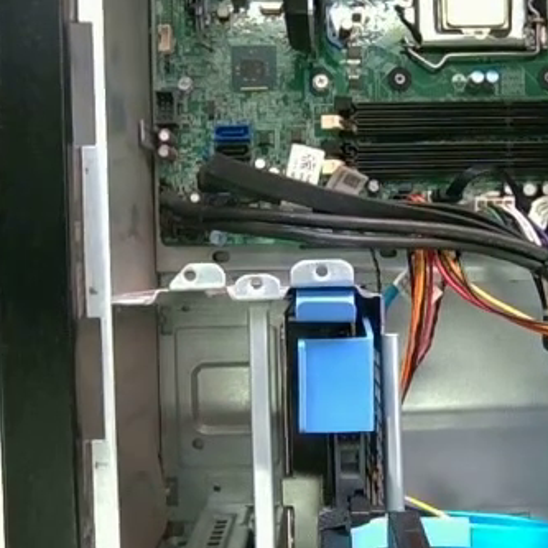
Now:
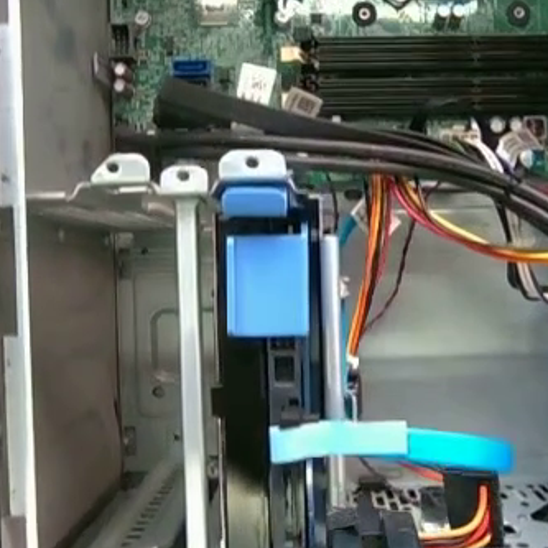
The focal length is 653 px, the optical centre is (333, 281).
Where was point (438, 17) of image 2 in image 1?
[471, 82]
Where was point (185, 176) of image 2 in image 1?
[258, 284]
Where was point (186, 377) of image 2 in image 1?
[258, 470]
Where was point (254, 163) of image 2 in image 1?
[323, 272]
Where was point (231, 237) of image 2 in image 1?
[302, 341]
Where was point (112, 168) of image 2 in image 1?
[189, 275]
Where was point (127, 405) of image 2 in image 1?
[169, 457]
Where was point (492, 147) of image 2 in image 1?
[526, 212]
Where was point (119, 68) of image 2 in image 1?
[163, 134]
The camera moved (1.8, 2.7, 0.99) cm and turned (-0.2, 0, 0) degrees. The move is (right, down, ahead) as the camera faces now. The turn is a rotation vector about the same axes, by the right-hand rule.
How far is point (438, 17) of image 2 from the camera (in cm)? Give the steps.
In image 1: (471, 82)
Lens distortion: small
Corrected for the turn = (471, 82) rotated by (0.2, 0, 0) degrees = (471, 80)
Shift in y = 80 - 17 = 63 px
Pixels from centre = 80 - 281 = -201 px
Depth = (focal length × move down - pixels from centre × move ahead) / shift = (653 × 2.7 - (-201) × 0.99) / 63 = (1763.1 - (-198.99)) / 63 = 1962.09 / 63 = 31.1 cm
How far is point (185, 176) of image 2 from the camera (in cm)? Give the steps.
In image 1: (258, 284)
Lens distortion: small
Corrected for the turn = (258, 284) rotated by (0.2, 0, 0) degrees = (258, 282)
Shift in y = 282 - 176 = 106 px
Pixels from centre = 282 - 281 = 1 px
Depth = (focal length × move down - pixels from centre × move ahead) / shift = (653 × 2.7 - 1 × 0.99) / 106 = (1763.1 - 0.99) / 106 = 1762.11 / 106 = 16.6 cm
